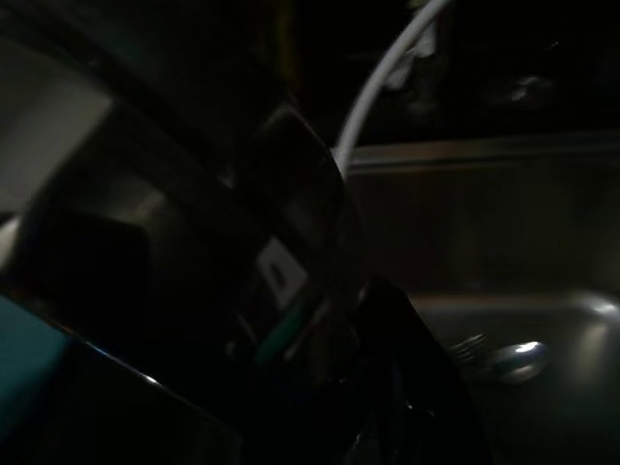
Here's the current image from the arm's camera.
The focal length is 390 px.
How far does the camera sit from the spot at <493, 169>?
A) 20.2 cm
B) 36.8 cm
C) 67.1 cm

B

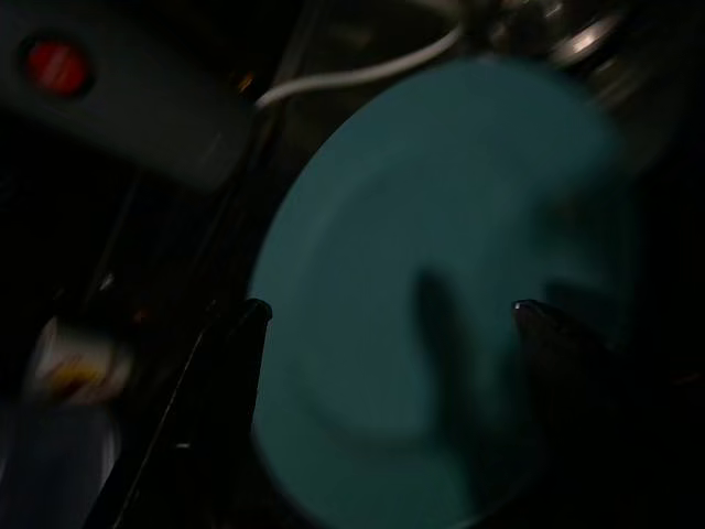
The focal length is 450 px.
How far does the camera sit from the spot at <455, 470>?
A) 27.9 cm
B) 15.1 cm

B

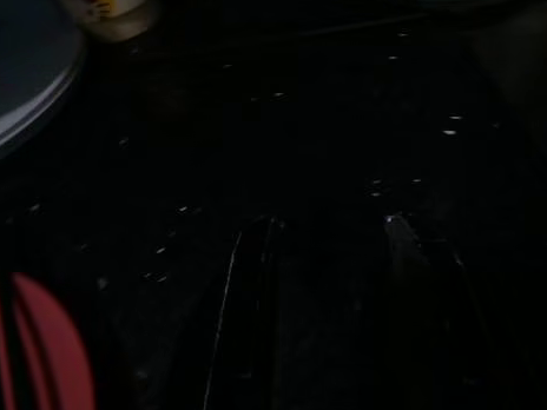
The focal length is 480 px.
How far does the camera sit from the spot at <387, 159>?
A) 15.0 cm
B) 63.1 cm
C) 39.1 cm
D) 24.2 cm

D

